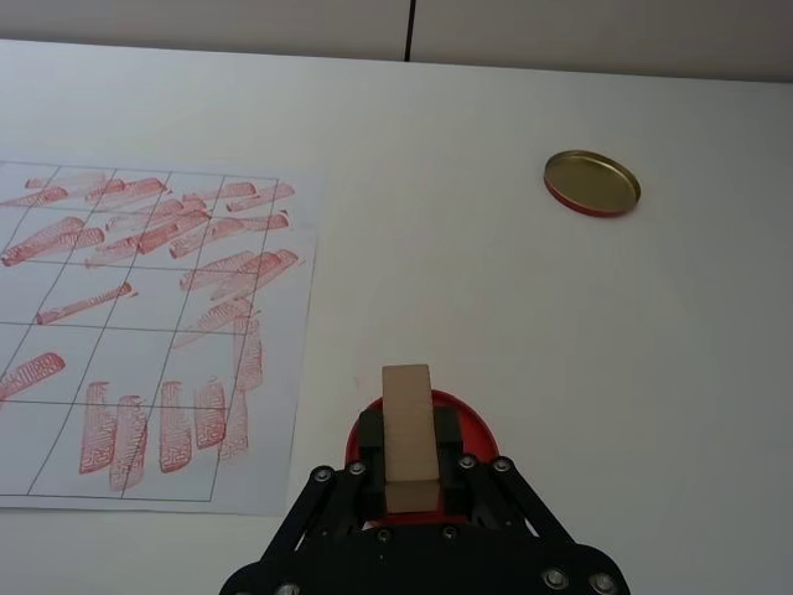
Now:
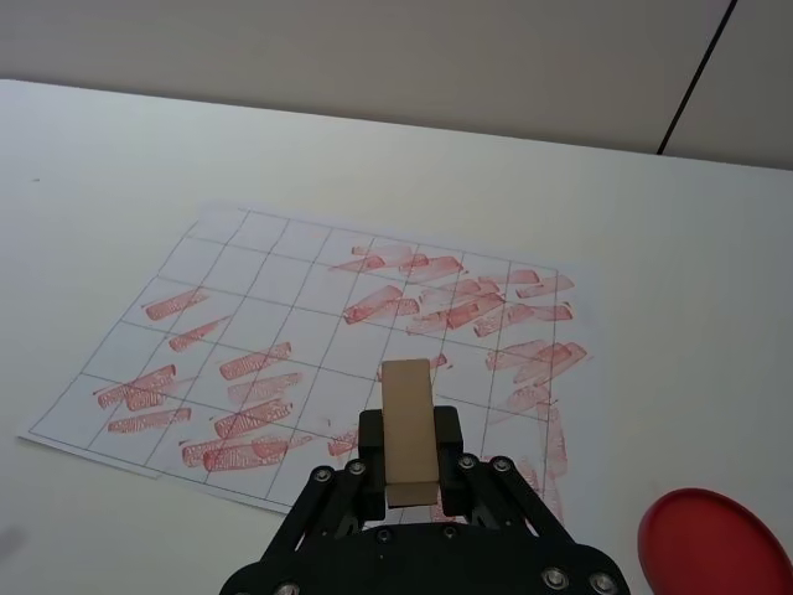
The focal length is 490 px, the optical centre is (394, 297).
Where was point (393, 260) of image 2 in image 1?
[79, 190]
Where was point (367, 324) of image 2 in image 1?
[33, 263]
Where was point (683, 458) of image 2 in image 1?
[391, 346]
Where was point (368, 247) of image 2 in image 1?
[49, 178]
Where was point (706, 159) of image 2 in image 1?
[450, 62]
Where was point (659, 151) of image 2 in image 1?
[405, 58]
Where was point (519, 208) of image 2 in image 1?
[243, 122]
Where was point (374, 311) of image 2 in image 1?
[45, 248]
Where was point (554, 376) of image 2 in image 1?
[259, 287]
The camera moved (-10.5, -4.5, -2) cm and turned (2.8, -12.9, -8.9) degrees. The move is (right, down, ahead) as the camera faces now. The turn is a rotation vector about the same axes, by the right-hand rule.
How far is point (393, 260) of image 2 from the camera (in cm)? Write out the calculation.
Match in image 1: (79, 190)
Lens distortion: small
Corrected for the turn = (79, 190) rotated by (-2.8, 12.9, 8.9) degrees = (235, 190)
Shift in x = 235 - 393 = -158 px
Pixels from centre = 235 - 394 = -159 px
Depth = (focal length * move right - pixels from centre * move ahead) / shift = (490 * (-10.5) - (-159) * (-2)) / (-158) = (-5145 - 318) / (-158) = -5463 / (-158) = 34.6 cm
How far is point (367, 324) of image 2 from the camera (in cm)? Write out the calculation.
Match in image 1: (33, 263)
Lens distortion: small
Corrected for the turn = (33, 263) rotated by (-2.8, 12.9, 8.9) degrees = (188, 249)
Shift in x = 188 - 367 = -179 px
Pixels from centre = 188 - 394 = -206 px
Depth = (focal length * move right - pixels from centre * move ahead) / shift = (490 * (-10.5) - (-206) * (-2)) / (-179) = (-5145 - 412) / (-179) = -5557 / (-179) = 31.0 cm
